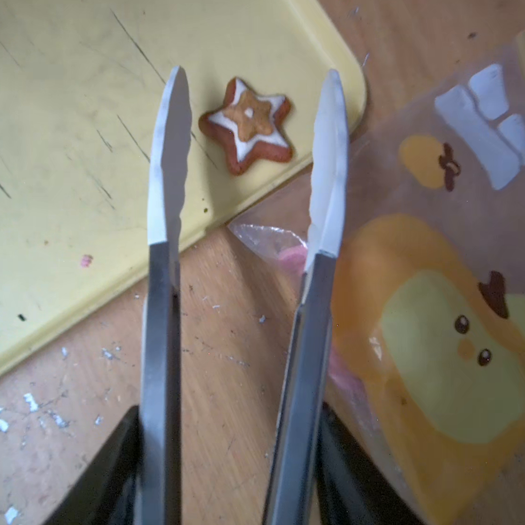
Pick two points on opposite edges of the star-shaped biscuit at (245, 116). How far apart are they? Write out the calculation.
Physical size ≈ 4.8 cm
Edge pixels: (226, 88), (278, 162)
Size in the image = √((278 − 226)² + (162 − 88)²) = 90 px
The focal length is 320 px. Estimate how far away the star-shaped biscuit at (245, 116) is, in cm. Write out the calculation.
Depth = focal length × physical size ÷ size in the image = 320 × 4.8 ÷ 90 = 17.1 cm
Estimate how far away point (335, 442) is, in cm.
7.6
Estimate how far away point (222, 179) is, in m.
0.177
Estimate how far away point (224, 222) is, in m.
0.172
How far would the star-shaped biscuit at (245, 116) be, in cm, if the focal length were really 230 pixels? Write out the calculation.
Depth = focal length × physical size ÷ size in the image = 230 × 4.8 ÷ 90 = 12.3 cm
